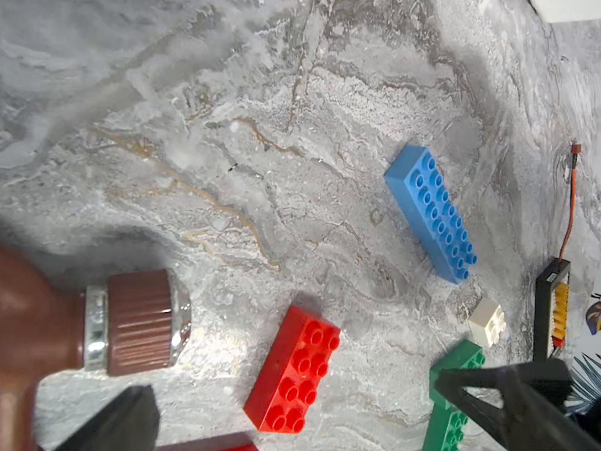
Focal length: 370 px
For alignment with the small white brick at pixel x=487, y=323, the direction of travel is right.
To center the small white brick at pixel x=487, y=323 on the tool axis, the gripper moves 15.9 cm to the right and 18.4 cm down.
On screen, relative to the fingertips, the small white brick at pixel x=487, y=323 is higher.
